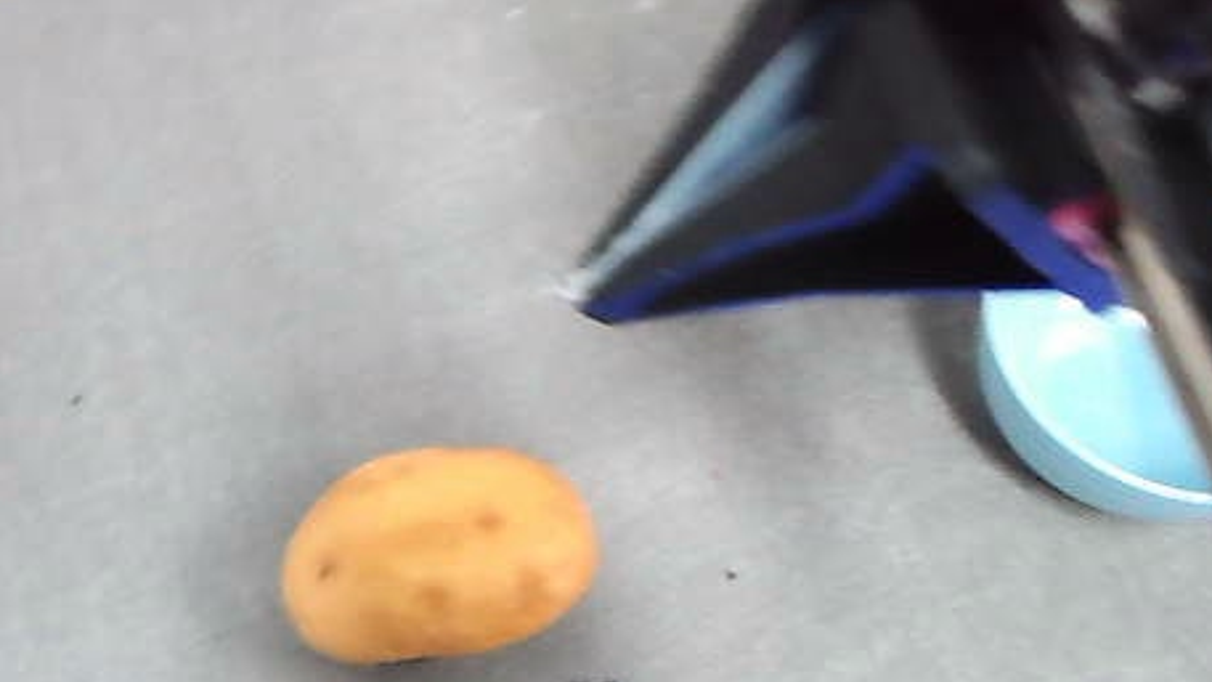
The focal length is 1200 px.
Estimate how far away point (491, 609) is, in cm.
34.0
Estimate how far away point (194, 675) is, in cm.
37.8
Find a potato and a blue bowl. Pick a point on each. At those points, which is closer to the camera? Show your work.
Potato: at (438, 553), depth ≈ 33.4 cm
Blue bowl: at (1080, 394), depth ≈ 42.4 cm
Comparison: 33.4 < 42.4
Closer to the camera: potato
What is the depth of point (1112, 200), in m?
0.182
